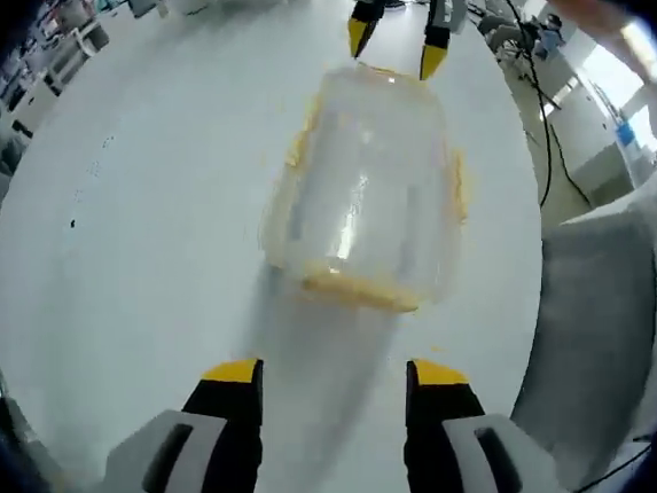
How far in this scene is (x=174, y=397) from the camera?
0.150 meters

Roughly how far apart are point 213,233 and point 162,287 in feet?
0.225

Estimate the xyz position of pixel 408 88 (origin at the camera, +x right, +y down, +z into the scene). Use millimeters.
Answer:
(103, -208, 256)

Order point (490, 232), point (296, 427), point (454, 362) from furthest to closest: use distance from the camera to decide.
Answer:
point (490, 232), point (454, 362), point (296, 427)

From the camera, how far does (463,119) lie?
0.835ft

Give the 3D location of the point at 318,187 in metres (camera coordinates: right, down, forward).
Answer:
(-0.009, -0.052, 0.208)

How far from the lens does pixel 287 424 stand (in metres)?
0.157

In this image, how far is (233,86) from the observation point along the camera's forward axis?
0.233 m

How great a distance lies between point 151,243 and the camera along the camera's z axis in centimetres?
18.1

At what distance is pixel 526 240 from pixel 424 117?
19.5 centimetres

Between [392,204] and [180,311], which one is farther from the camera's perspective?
[392,204]

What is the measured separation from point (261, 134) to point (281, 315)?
17.1 centimetres

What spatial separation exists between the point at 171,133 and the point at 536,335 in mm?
488

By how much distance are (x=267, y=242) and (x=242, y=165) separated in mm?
79

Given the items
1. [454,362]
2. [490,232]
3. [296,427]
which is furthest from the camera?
[490,232]

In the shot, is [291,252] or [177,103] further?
[177,103]

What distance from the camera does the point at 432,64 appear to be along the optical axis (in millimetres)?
162

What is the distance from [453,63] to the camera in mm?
296

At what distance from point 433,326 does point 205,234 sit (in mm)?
212

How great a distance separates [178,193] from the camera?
0.195 metres

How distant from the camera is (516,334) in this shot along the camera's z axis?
19.3 cm

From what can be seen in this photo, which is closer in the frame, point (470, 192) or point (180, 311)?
point (180, 311)

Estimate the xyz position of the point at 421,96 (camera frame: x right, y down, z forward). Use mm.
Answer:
(119, -196, 255)
